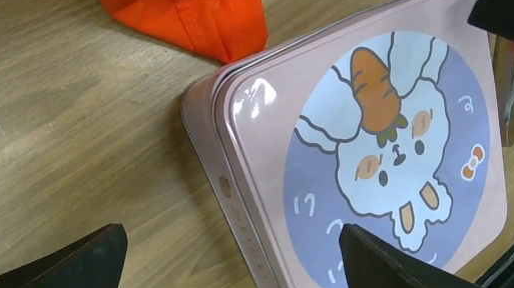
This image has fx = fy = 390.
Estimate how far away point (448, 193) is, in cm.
25.2
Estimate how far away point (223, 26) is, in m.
0.234
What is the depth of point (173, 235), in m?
0.245
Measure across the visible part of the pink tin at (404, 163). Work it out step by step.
Actual size ~ 19.0 cm
Edges: (233, 233), (498, 126)
Size in pixels = sqrt((498 - 233)**2 + (233 - 126)**2) = 286 px
